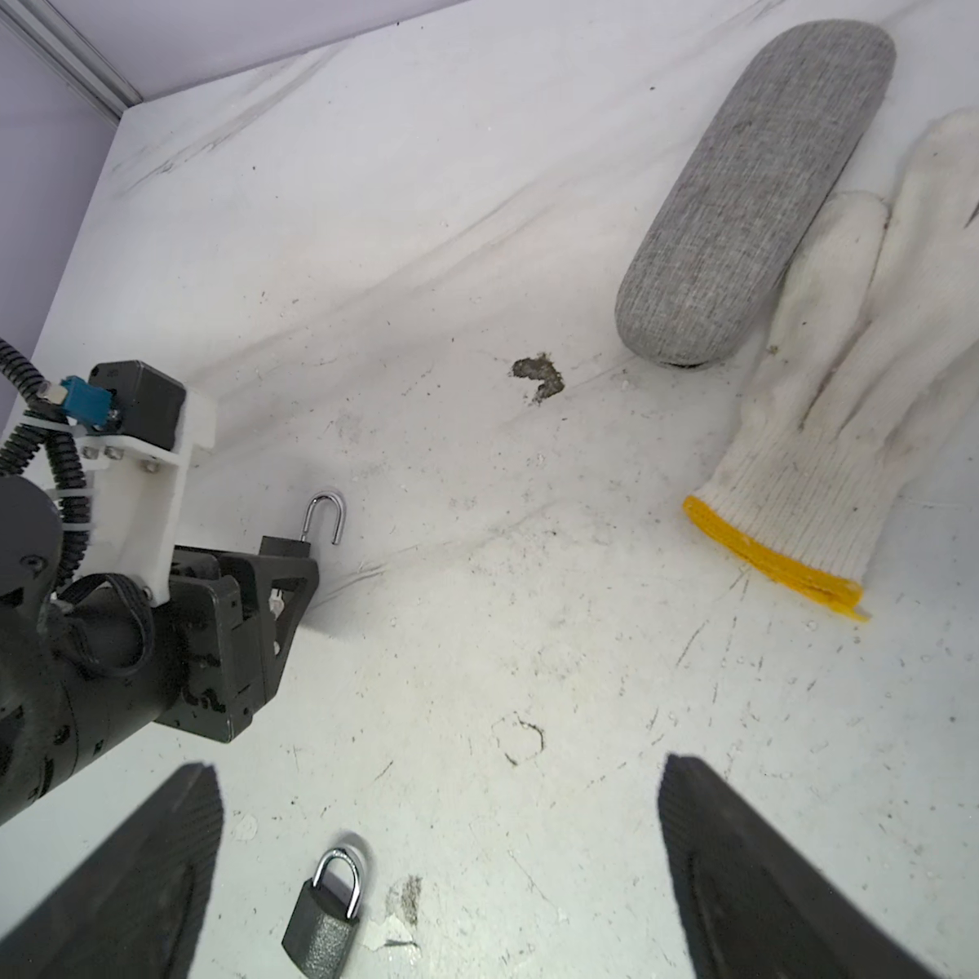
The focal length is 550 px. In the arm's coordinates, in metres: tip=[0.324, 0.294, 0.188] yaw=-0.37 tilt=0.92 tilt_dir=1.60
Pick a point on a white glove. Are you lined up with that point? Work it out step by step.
White glove: pixel (864, 385)
Spot straight below the gripper: (608, 730)
Error right in the picture ≈ 0.113 m
Error up in the picture ≈ 0.117 m
Picture right, in the arm's axes = (cos(yaw), sin(yaw)) = (cos(-0.37), sin(-0.37)) = (0.932, -0.362)
Picture up, in the arm's axes = (-sin(yaw), cos(yaw)) = (0.362, 0.932)
Move = error right × picture right + error up × picture up = 0.113 × (0.932, -0.362) + 0.117 × (0.362, 0.932) = (0.148, 0.068) m
Target = tip + move = (0.324, 0.294) + (0.148, 0.068) = (0.472, 0.362) m
Distance to move = √(0.148² + 0.068²) = 0.163 m
Lined up (within 0.02 m)? 0.163 ≥ 0.02, so no
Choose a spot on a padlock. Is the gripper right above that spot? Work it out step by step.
Padlock: pixel (321, 932)
Spot straight below the gripper: (608, 730)
Error right in the picture ≈ -0.135 m
Error up in the picture ≈ -0.083 m
Picture right, in the arm's axes = (cos(yaw), sin(yaw)) = (cos(-0.37), sin(-0.37)) = (0.932, -0.362)
Picture up, in the arm's axes = (-sin(yaw), cos(yaw)) = (0.362, 0.932)
Move = error right × picture right + error up × picture up = -0.135 × (0.932, -0.362) + (-0.083) × (0.362, 0.932) = (-0.156, -0.028) m
Target = tip + move = (0.324, 0.294) + (-0.156, -0.028) = (0.168, 0.266) m
Distance to move = √((-0.156)² + (-0.028)²) = 0.158 m
Lined up (within 0.02 m)? 0.158 ≥ 0.02, so no
